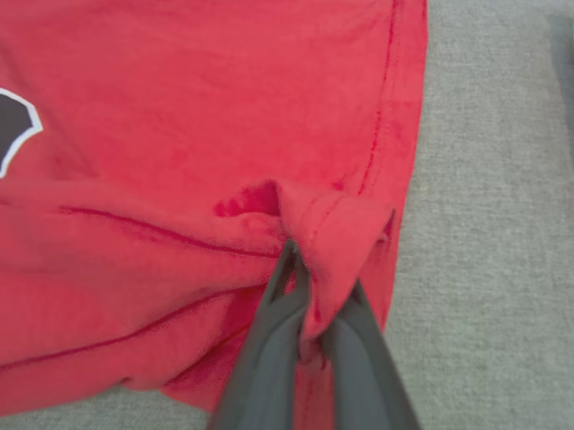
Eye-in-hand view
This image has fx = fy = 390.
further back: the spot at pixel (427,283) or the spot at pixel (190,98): The spot at pixel (190,98).
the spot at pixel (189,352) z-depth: 11.7 cm.
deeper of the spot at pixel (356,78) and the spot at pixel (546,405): The spot at pixel (356,78).
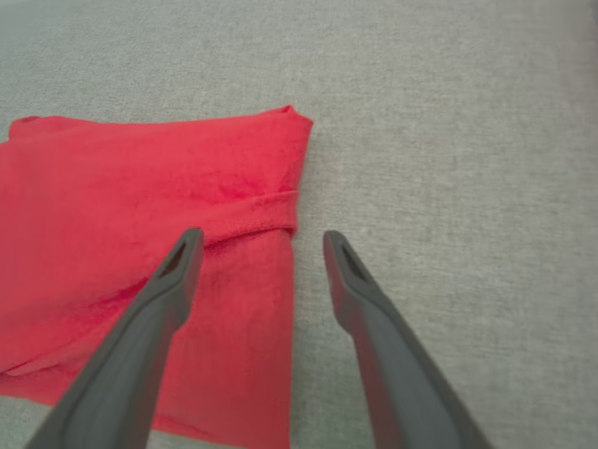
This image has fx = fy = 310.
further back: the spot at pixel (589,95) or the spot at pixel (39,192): The spot at pixel (589,95).
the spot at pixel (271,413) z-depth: 12.8 cm.
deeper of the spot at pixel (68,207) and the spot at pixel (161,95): The spot at pixel (161,95).
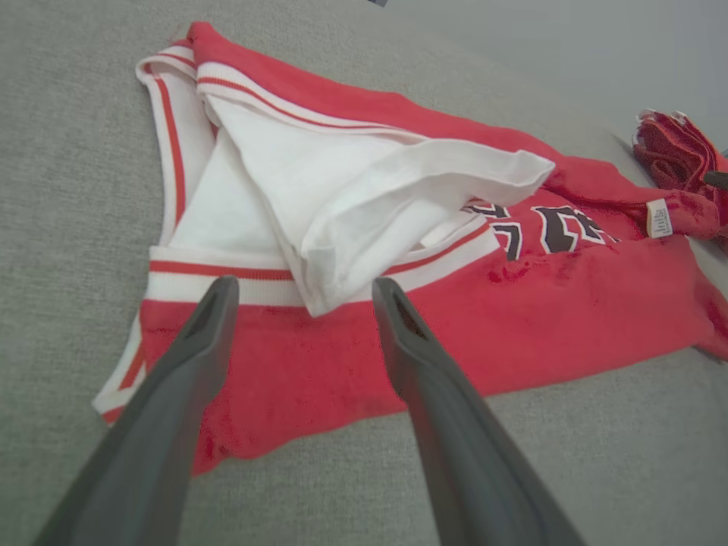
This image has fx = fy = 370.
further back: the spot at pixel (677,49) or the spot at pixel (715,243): The spot at pixel (677,49).
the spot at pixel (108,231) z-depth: 12.0 cm.
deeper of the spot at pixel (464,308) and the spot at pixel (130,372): The spot at pixel (464,308).
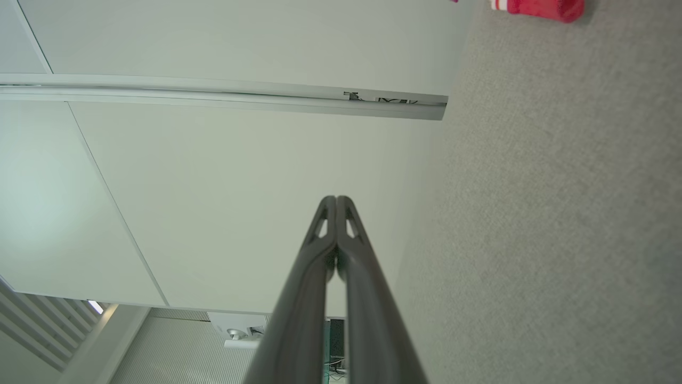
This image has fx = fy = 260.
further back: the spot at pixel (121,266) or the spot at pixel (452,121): The spot at pixel (121,266).
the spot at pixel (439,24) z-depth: 55.5 cm.
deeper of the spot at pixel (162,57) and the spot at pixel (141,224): The spot at pixel (141,224).
